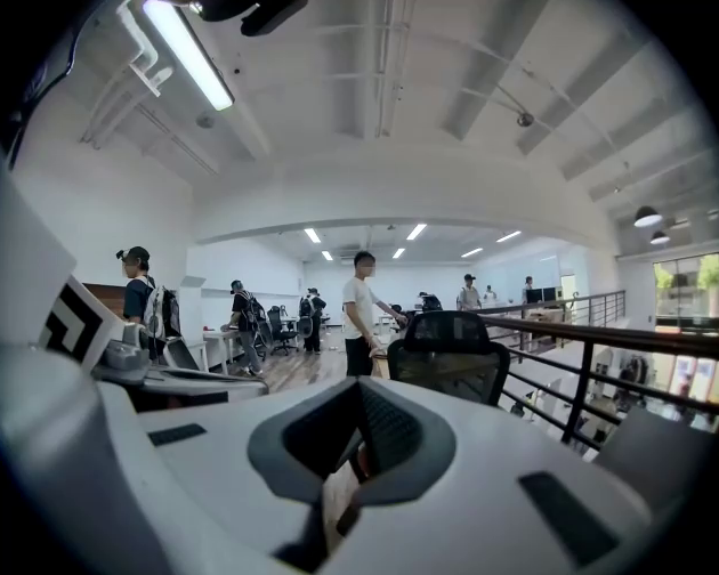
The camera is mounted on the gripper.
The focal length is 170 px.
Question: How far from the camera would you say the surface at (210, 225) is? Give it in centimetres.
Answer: 195.2

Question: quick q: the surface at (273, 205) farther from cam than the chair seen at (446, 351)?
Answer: Yep

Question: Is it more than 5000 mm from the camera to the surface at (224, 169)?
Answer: Nope

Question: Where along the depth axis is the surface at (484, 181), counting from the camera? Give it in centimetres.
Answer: 202.1

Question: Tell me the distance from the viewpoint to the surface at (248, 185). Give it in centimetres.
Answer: 196.3

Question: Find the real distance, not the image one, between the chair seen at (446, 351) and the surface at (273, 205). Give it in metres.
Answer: 2.329

